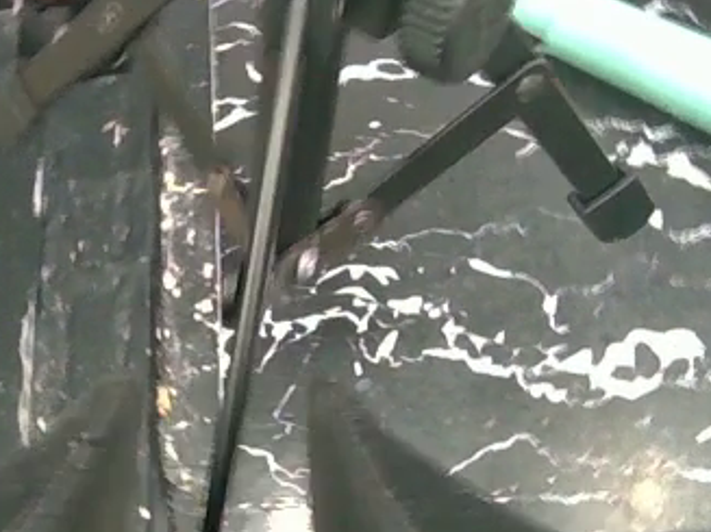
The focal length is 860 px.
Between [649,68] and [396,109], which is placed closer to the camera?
[649,68]

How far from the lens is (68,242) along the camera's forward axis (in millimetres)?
431

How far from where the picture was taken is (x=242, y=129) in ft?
1.424

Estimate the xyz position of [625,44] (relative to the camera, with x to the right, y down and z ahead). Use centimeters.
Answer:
(11.3, -9.4, 38.2)

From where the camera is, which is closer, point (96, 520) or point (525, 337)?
point (96, 520)

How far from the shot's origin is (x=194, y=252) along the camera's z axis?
42.1 centimetres

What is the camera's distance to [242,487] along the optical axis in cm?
37.2

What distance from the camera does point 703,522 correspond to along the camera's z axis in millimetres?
341

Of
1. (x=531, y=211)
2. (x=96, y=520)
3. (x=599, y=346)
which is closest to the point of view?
(x=96, y=520)

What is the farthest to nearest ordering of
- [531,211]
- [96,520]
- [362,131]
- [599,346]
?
1. [362,131]
2. [531,211]
3. [599,346]
4. [96,520]

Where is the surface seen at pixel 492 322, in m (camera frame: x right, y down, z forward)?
(0.058, 0.024, 0.380)

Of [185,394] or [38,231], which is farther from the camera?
[38,231]

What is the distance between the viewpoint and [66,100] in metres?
0.461

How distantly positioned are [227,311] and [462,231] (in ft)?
0.378

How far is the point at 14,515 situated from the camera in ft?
0.259

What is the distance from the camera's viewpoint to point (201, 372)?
40.1cm

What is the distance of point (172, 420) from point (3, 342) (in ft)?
0.330

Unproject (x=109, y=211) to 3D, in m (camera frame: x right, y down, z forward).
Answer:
(-0.129, -0.029, 0.434)

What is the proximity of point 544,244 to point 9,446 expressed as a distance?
0.268 m

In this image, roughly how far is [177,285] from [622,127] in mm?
219

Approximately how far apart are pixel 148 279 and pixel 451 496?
34.6 centimetres

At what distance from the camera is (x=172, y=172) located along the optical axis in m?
0.444

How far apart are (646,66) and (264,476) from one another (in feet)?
0.785
